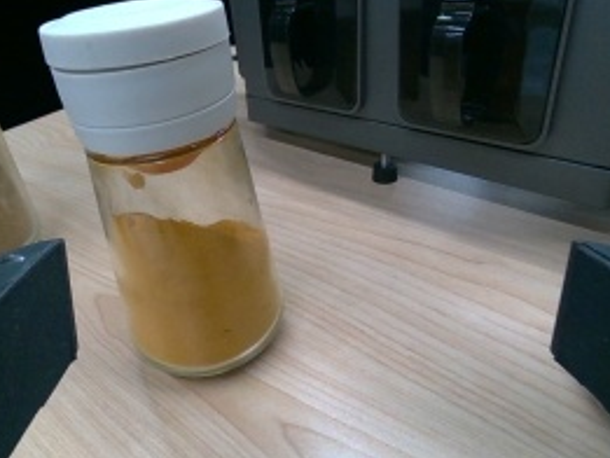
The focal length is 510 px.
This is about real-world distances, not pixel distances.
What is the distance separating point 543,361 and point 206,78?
153 mm

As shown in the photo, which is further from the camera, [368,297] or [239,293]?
[368,297]

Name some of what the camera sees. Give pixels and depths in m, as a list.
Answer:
- dark grey corner-shaped rack (477, 50): 0.229 m

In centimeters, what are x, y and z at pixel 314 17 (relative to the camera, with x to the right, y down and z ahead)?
(0.5, -12.0, 28.7)

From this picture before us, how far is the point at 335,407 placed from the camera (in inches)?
7.08

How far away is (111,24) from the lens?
5.21 inches

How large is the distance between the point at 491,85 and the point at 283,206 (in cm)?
13.2

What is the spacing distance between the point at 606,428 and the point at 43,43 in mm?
205

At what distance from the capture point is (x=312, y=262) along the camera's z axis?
0.256 meters

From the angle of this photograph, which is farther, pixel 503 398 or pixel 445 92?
pixel 445 92

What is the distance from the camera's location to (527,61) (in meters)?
0.225

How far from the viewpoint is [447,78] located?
0.234m

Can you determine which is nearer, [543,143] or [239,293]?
[239,293]

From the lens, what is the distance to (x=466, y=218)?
27.8cm

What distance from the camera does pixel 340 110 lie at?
309 mm

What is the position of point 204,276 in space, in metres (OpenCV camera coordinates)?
(-0.035, 0.016, 0.173)

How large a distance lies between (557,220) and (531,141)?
0.170 ft

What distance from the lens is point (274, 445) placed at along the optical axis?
0.553 feet
